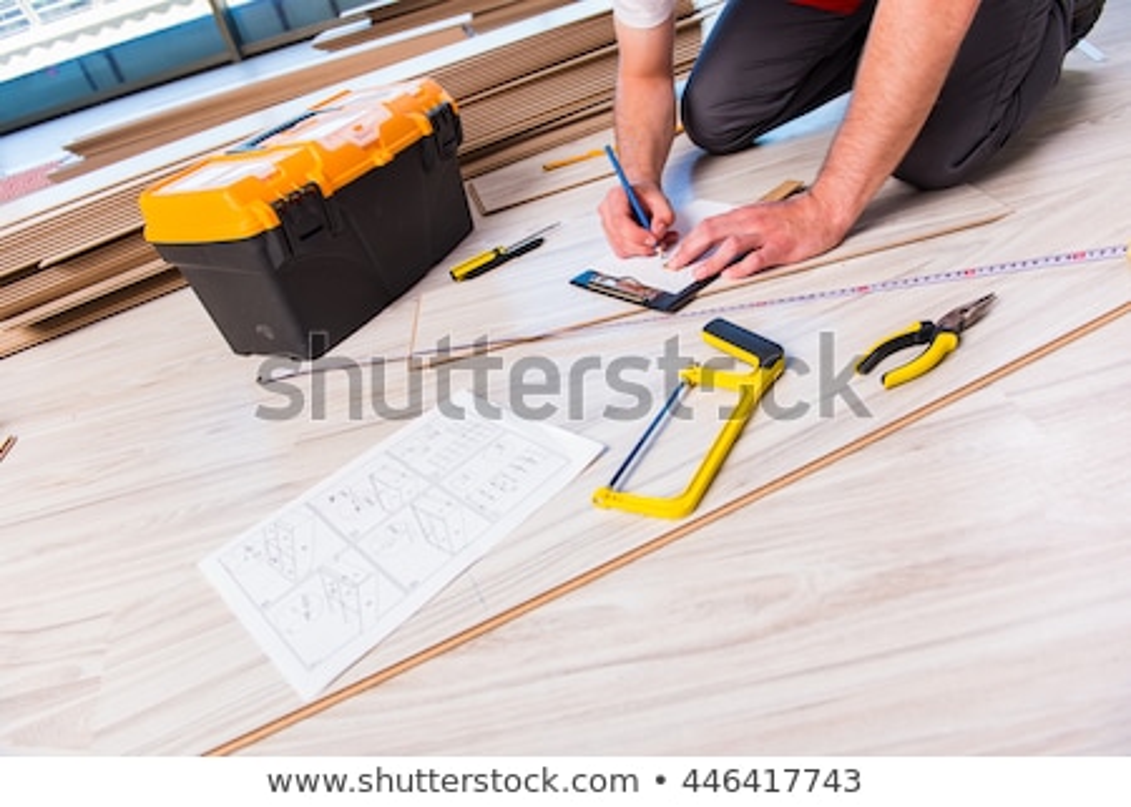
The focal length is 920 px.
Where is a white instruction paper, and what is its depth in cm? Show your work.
Position in the image: (388, 534)
Opposite edges: (247, 624), (559, 428)
Size in the image = sqrt((559 - 247)^2 + (624 - 428)^2) = 368 px
True size: about 29.3 cm
Distance = focal length * true size / size in the image = 920 * 29.3 / 368 = 73.2 cm
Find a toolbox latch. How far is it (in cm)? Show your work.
Position in the image: (302, 214)
Opposite edges: (292, 252), (312, 184)
Size in the image = sqrt((312 - 292)^2 + (252 - 184)^2) = 71 px
True size: about 7.2 cm
Distance = focal length * true size / size in the image = 920 * 7.2 / 71 = 93.3 cm
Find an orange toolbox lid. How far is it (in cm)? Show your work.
Position in the image: (292, 164)
Opposite edges: (144, 230), (446, 94)
Size in the image = sqrt((446 - 144)^2 + (230 - 94)^2) = 331 px
True size: about 34.5 cm
Distance = focal length * true size / size in the image = 920 * 34.5 / 331 = 95.9 cm
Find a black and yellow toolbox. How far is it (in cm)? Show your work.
Position in the image: (317, 217)
Opposite edges: (189, 285), (461, 139)
Size in the image = sqrt((461 - 189)^2 + (285 - 139)^2) = 309 px
True size: about 33.2 cm
Distance = focal length * true size / size in the image = 920 * 33.2 / 309 = 98.8 cm
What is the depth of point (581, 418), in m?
0.800
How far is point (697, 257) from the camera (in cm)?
94.6
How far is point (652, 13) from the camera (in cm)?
107.4
